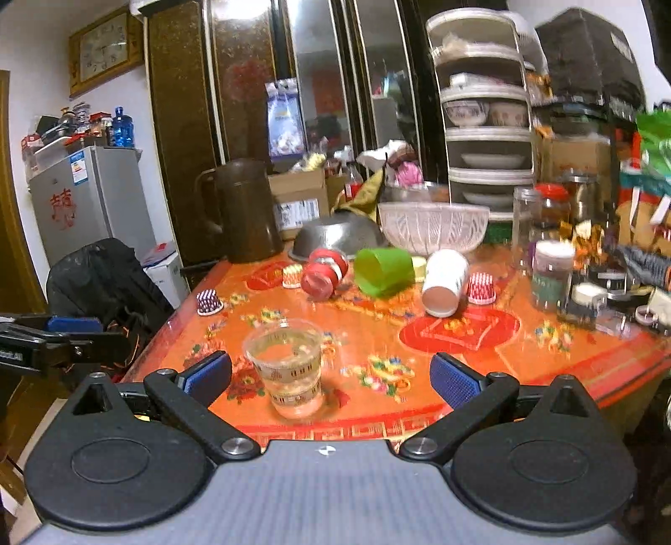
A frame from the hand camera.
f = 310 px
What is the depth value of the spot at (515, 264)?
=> 51.5 cm.
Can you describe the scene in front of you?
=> I'm facing a cluttered table with an orange and red floral covering, holding several cups, a white basket, a metal bowl, a dark pitcher and various jars. Behind it are a dark cabinet with glass panels and a stack of clear-fronted shelves holding bowls. On the left there is a grey refrigerator with items on top and a clock on the wall above.
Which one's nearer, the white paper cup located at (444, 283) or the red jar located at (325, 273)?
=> The white paper cup.
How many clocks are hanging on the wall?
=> One
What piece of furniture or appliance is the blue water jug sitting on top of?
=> The grey refrigerator
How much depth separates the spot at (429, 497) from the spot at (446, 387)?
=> 6.9 cm.
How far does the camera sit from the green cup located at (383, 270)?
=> 46.5 cm.
